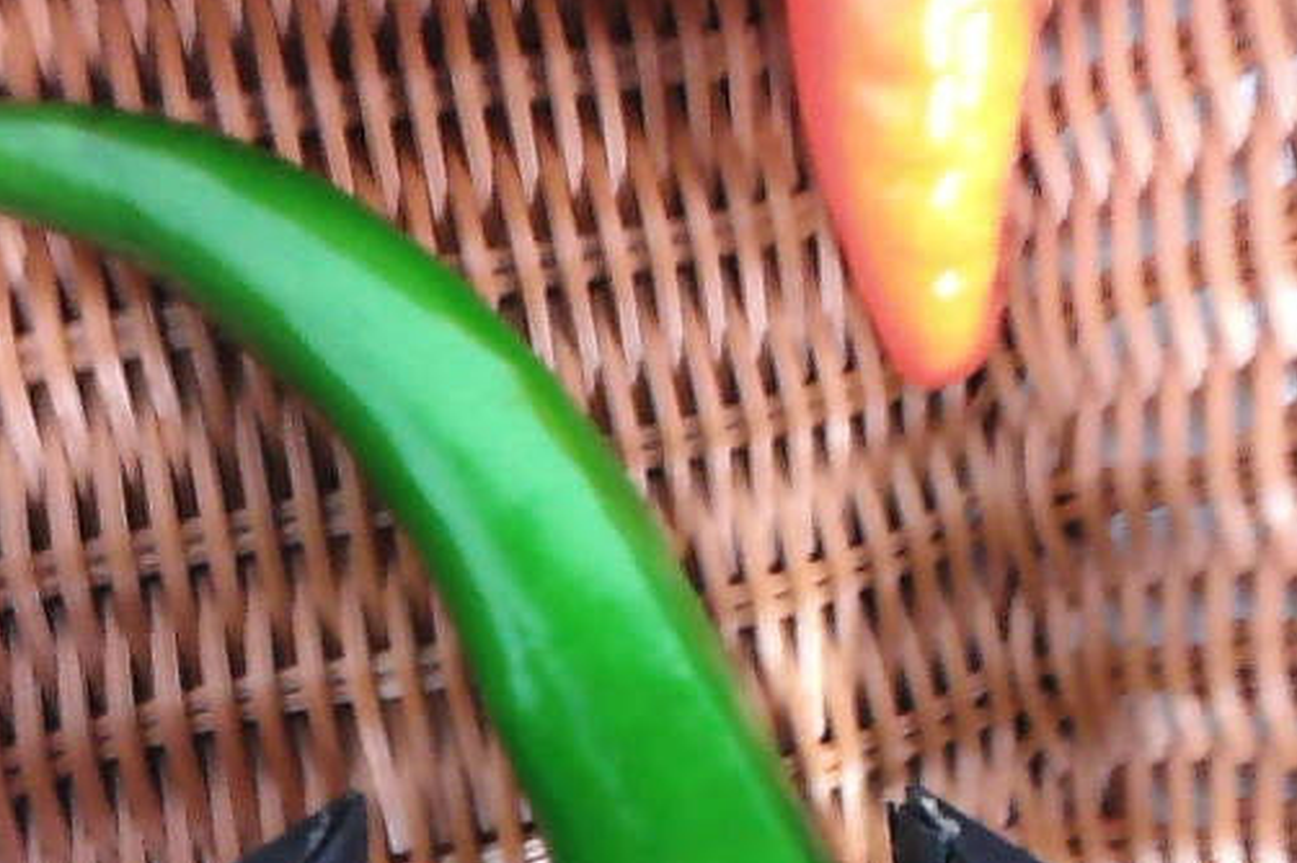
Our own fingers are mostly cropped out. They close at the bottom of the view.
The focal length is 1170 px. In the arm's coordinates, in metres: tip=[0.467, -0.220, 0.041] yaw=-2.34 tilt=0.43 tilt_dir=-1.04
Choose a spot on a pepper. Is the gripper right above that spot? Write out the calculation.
Pepper: at (567, 644)
Spot straight below the gripper: (633, 830)
Offset right in the picture ≈ -0.009 m
Offset up in the picture ≈ 0.021 m
Picture right, in the arm's axes = (cos(yaw), sin(yaw)) = (cos(-2.34), sin(-2.34)) = (-0.696, -0.718)
Picture up, in the arm's axes = (-sin(yaw), cos(yaw)) = (0.718, -0.696)
Move = offset right · picture right + offset up · picture up = -0.009 · (-0.696, -0.718) + 0.021 · (0.718, -0.696) = (0.021, -0.008) m
Goal = tip + move = (0.467, -0.220) + (0.021, -0.008) = (0.488, -0.228) m
Distance to move = √(0.021² + (-0.008)²) = 0.022 m
Lined up (within 0.02 m)? 0.022 ≥ 0.02, so no
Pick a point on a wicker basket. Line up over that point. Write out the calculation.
Wicker basket: at (1236, 621)
Spot straight below the gripper: (633, 830)
Offset right in the picture ≈ 0.065 m
Offset up in the picture ≈ 0.023 m
Picture right, in the arm's axes = (cos(yaw), sin(yaw)) = (cos(-2.34), sin(-2.34)) = (-0.696, -0.718)
Picture up, in the arm's axes = (-sin(yaw), cos(yaw)) = (0.718, -0.696)
Move = offset right · picture right + offset up · picture up = 0.065 · (-0.696, -0.718) + 0.023 · (0.718, -0.696) = (-0.029, -0.063) m
Goal = tip + move = (0.467, -0.220) + (-0.029, -0.063) = (0.438, -0.283) m
Distance to move = √((-0.029)² + (-0.063)²) = 0.069 m
Lined up before the move (within 0.02 m)? 0.069 ≥ 0.02, so no
